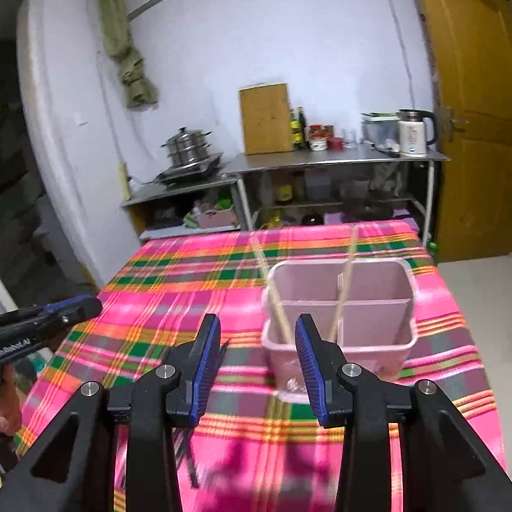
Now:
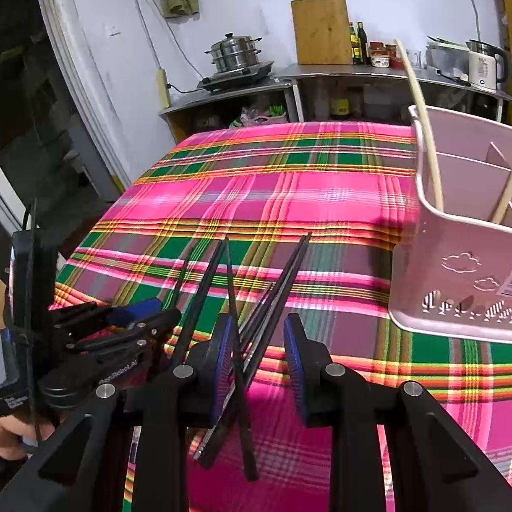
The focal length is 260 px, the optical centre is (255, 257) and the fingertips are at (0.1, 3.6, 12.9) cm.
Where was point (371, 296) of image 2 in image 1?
[265, 381]
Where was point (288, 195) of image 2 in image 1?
[217, 309]
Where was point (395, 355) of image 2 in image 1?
[278, 416]
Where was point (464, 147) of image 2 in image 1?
[316, 283]
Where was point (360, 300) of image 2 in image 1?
[258, 384]
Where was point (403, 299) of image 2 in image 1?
[280, 384]
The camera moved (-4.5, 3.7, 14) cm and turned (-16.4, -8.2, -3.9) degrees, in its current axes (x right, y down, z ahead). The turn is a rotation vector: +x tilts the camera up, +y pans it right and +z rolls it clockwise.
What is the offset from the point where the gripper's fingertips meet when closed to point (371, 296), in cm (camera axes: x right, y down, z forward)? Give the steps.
Match in image 1: (265, 381)
Lens distortion: too large to triangulate
Depth ≈ 20.0 cm
Right of the camera ≈ 9.7 cm
Down from the camera ≈ 3.2 cm
From the fingertips = (right, down, depth) - fingertips = (9.7, 3.2, 20.0) - (0.1, 3.6, 12.9) = (9.6, -0.4, 7.1) cm
If I closed now, would that point be between the fingertips? no
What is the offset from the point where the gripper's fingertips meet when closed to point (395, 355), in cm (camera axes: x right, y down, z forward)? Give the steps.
Match in image 1: (278, 416)
Lens distortion: too large to triangulate
Depth ≈ 16.1 cm
Right of the camera ≈ 10.3 cm
Down from the camera ≈ 7.2 cm
From the fingertips = (right, down, depth) - fingertips = (10.3, 7.2, 16.1) - (0.1, 3.6, 12.9) = (10.2, 3.6, 3.2) cm
If I closed now, would that point be between the fingertips? no
